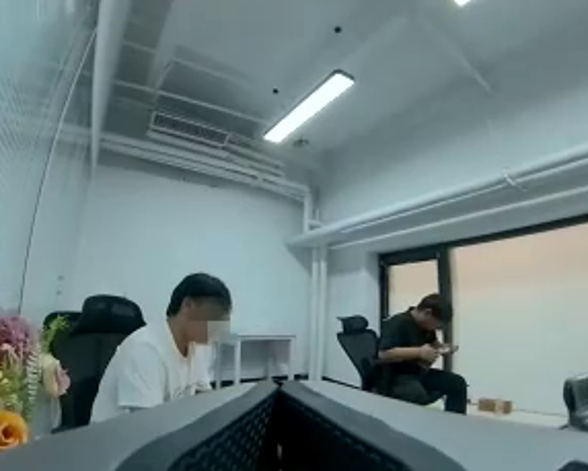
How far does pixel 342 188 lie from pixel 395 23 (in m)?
2.179

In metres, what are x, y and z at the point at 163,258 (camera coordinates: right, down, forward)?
(-1.488, 0.261, 3.356)

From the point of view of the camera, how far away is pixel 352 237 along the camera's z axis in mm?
3875

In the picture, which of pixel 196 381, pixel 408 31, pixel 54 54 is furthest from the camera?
pixel 408 31

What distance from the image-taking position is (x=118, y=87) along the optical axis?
2862 millimetres

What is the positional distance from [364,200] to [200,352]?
113.77 inches

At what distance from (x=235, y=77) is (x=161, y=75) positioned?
765mm

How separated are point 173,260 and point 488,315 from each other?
136.90 inches

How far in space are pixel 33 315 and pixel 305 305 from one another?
3530mm

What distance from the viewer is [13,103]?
58.7 cm

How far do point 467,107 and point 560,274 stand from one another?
1829mm

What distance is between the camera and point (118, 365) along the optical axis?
3.059 feet

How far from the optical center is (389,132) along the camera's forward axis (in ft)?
11.674

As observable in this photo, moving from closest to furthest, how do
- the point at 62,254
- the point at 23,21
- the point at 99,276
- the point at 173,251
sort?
1. the point at 23,21
2. the point at 62,254
3. the point at 99,276
4. the point at 173,251

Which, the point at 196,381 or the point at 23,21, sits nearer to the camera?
the point at 23,21

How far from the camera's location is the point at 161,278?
3.296m

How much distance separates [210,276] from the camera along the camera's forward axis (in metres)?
1.214

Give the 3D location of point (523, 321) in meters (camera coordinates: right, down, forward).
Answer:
(2.228, 0.832, 2.605)

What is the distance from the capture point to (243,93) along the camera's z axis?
10.760ft

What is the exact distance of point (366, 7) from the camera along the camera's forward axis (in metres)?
2.183

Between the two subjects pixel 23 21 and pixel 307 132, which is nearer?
pixel 23 21

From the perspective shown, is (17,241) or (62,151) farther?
(62,151)

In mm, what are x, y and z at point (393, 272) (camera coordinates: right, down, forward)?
(1271, 471, 3861)
